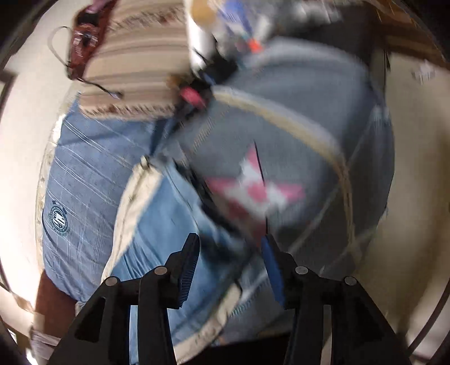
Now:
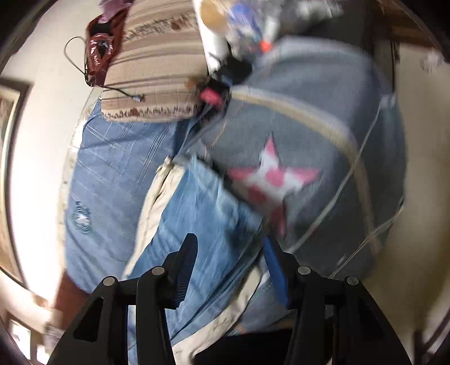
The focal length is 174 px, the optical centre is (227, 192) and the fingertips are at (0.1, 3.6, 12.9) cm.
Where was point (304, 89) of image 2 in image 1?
[293, 96]
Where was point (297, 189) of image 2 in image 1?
[281, 207]
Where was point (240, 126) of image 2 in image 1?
[222, 132]
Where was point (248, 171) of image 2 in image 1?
[228, 184]
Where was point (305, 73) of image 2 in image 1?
[295, 79]
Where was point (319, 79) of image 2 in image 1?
[310, 86]
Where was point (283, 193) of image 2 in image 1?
[266, 210]
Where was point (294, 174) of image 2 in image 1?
[277, 189]
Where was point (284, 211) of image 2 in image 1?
[267, 229]
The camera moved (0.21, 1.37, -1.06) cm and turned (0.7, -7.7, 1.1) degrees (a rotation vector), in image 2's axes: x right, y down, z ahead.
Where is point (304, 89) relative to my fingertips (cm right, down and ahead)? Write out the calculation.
Match in image 1: (293, 96)
Lens distortion: too large to triangulate
Depth ≈ 15.6 cm
Right of the camera ≈ 8.6 cm
Down from the camera ≈ -11.5 cm
From the fingertips = (right, down, depth) - fingertips = (8.6, -11.5, 15.6) - (0.1, 3.6, 12.9) = (8.5, -15.1, 2.7) cm
If I closed now, would that point be between the fingertips? no
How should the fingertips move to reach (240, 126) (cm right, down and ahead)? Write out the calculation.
Match in image 1: (222, 132)
Lens distortion: small
With the camera's turn undone = (222, 132) rotated by (-0.7, 7.7, -1.1) degrees = (244, 134)
Parallax in y = 134 - 126 = 8 px, too small to triangulate
Depth ≈ 22.3 cm
Right of the camera ≈ 1.7 cm
Down from the camera ≈ -8.8 cm
From the fingertips = (right, down, depth) - fingertips = (1.7, -8.8, 22.3) - (0.1, 3.6, 12.9) = (1.6, -12.4, 9.4) cm
If I closed now, would that point be between the fingertips? no
